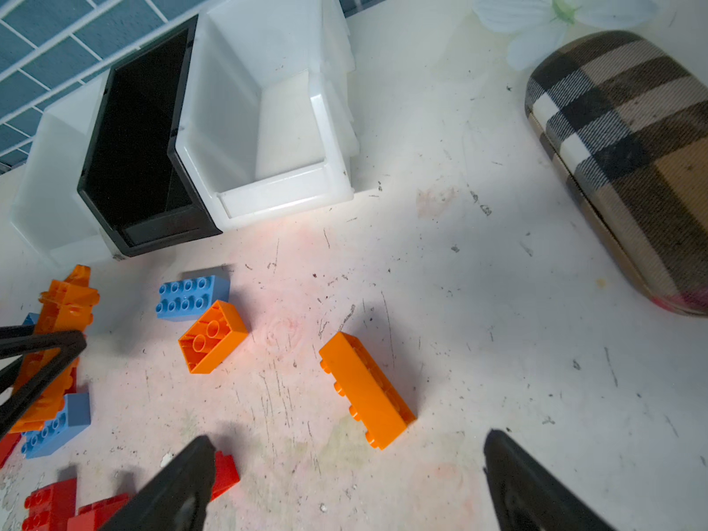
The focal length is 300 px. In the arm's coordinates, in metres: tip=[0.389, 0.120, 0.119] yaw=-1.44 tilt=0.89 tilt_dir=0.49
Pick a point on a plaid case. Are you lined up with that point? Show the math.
Plaid case: pixel (657, 157)
Where the gripper would land if it went straight down: (399, 424)
Error right in the picture ≈ 0.138 m
Error up in the picture ≈ 0.118 m
Picture right, in the arm's axes = (cos(yaw), sin(yaw)) = (cos(-1.44), sin(-1.44)) = (0.130, -0.991)
Picture up, in the arm's axes = (-sin(yaw), cos(yaw)) = (0.991, 0.130)
Move = error right · picture right + error up · picture up = 0.138 · (0.130, -0.991) + 0.118 · (0.991, 0.130) = (0.135, -0.121) m
Target = tip + move = (0.389, 0.120) + (0.135, -0.121) = (0.524, -0.001) m
Length of the move = √(0.135² + (-0.121)²) = 0.181 m
Lined up (within 0.02 m)? 0.181 ≥ 0.02, so no
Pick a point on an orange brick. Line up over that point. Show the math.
Orange brick: pixel (362, 384)
Where the gripper would land if it went straight down: (399, 424)
Error right in the picture ≈ -0.020 m
Error up in the picture ≈ 0.019 m
Picture right, in the arm's axes = (cos(yaw), sin(yaw)) = (cos(-1.44), sin(-1.44)) = (0.130, -0.991)
Picture up, in the arm's axes = (-sin(yaw), cos(yaw)) = (0.991, 0.130)
Move = error right · picture right + error up · picture up = -0.020 · (0.130, -0.991) + 0.019 · (0.991, 0.130) = (0.016, 0.022) m
Target = tip + move = (0.389, 0.120) + (0.016, 0.022) = (0.405, 0.142) m
Length of the move = √(0.016² + 0.022²) = 0.027 m
Lined up before moving (within 0.02 m)? 0.027 ≥ 0.02, so no
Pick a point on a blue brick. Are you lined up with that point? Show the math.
Blue brick: pixel (188, 297)
Where the gripper would land if it went straight down: (399, 424)
Error right in the picture ≈ -0.185 m
Error up in the picture ≈ 0.087 m
Picture right, in the arm's axes = (cos(yaw), sin(yaw)) = (cos(-1.44), sin(-1.44)) = (0.130, -0.991)
Picture up, in the arm's axes = (-sin(yaw), cos(yaw)) = (0.991, 0.130)
Move = error right · picture right + error up · picture up = -0.185 · (0.130, -0.991) + 0.087 · (0.991, 0.130) = (0.062, 0.195) m
Target = tip + move = (0.389, 0.120) + (0.062, 0.195) = (0.451, 0.315) m
Length of the move = √(0.062² + 0.195²) = 0.205 m
Lined up (within 0.02 m)? 0.205 ≥ 0.02, so no
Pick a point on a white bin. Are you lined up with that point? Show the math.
White bin: pixel (265, 142)
Where the gripper would land if it went straight down: (399, 424)
Error right in the picture ≈ -0.127 m
Error up in the picture ≈ 0.237 m
Picture right, in the arm's axes = (cos(yaw), sin(yaw)) = (cos(-1.44), sin(-1.44)) = (0.130, -0.991)
Picture up, in the arm's axes = (-sin(yaw), cos(yaw)) = (0.991, 0.130)
Move = error right · picture right + error up · picture up = -0.127 · (0.130, -0.991) + 0.237 · (0.991, 0.130) = (0.218, 0.157) m
Target = tip + move = (0.389, 0.120) + (0.218, 0.157) = (0.607, 0.277) m
Length of the move = √(0.218² + 0.157²) = 0.269 m
Lined up (within 0.02 m)? 0.269 ≥ 0.02, so no
